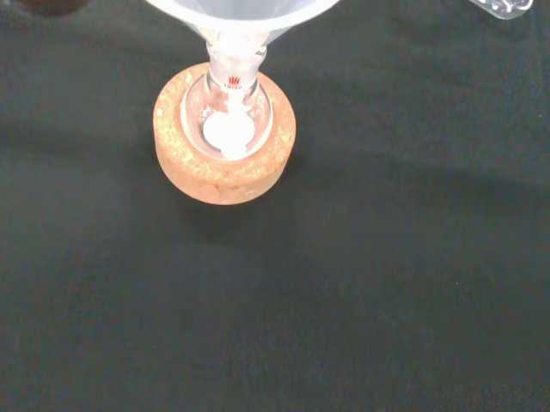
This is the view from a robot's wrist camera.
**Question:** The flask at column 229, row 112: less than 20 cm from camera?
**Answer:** no

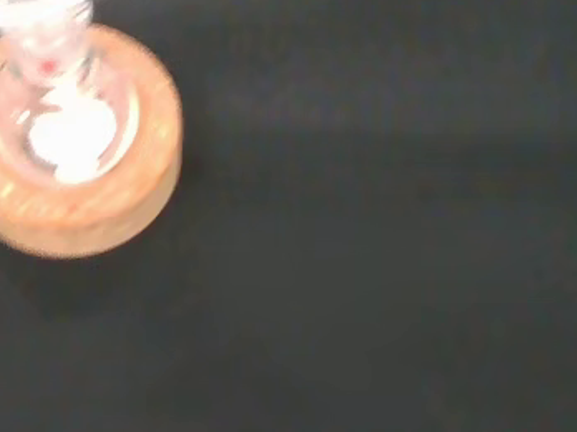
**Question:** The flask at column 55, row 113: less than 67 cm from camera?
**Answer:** yes

